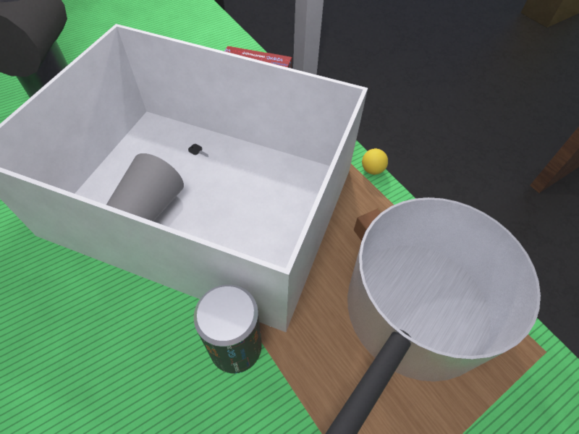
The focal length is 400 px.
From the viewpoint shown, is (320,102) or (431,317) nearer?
(431,317)

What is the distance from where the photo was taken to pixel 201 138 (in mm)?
712

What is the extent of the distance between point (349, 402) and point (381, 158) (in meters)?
0.400

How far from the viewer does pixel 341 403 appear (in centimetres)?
47.4

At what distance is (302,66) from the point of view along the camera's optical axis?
2.195 meters

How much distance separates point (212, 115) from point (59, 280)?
35.0 cm

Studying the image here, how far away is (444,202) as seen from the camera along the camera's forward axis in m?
0.506

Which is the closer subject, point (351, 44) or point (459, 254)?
point (459, 254)

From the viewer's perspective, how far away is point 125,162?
0.676 metres

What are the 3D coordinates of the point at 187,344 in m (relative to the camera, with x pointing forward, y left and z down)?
(0.509, 0.131, 0.163)

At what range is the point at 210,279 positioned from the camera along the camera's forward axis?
469 mm

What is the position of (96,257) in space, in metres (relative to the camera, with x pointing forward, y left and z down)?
(0.568, 0.275, 0.058)

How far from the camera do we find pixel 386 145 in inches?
80.16

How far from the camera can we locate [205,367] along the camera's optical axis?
1.621 feet

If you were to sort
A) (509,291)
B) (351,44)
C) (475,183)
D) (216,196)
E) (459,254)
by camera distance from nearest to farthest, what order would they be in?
(509,291) < (459,254) < (216,196) < (475,183) < (351,44)

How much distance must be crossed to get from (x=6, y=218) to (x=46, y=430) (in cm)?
32.7

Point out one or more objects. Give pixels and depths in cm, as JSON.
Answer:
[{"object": "pot", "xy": [435, 297], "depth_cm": 54.9}, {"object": "key", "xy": [197, 150], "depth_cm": 69.1}, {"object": "cup", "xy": [147, 187], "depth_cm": 55.5}, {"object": "ball", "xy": [375, 161], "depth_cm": 64.4}]

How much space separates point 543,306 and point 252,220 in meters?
1.457
